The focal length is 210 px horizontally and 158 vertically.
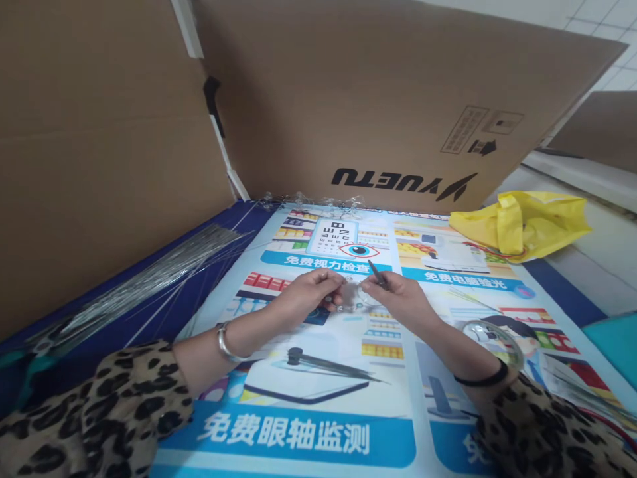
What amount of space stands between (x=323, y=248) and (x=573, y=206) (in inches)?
21.21

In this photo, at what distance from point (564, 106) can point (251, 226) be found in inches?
27.44

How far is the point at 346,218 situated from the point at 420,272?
0.246m

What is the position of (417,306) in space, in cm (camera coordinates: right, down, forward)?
(12.2, 11.0, 24.6)

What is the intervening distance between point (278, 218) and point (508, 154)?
56.3 cm

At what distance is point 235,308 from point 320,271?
141mm

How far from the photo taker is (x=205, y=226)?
480mm

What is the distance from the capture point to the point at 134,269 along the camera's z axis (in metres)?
0.372

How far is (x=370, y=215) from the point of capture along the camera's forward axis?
0.560 meters

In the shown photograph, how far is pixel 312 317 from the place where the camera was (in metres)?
0.313

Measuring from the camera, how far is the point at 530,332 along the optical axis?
29.2cm

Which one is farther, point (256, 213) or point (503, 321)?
point (256, 213)

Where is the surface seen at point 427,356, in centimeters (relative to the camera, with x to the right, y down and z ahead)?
(14.6, 20.9, 26.6)

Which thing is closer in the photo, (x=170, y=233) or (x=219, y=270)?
(x=219, y=270)

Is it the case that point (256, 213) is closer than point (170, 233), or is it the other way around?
point (170, 233)

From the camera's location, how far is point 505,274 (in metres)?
0.395

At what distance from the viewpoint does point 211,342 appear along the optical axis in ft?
0.751

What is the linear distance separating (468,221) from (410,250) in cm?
20.8

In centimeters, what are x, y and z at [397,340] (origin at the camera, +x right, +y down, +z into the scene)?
(11.1, 18.9, 28.5)

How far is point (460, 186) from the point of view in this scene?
20.00 inches

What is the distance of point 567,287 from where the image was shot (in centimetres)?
37.4
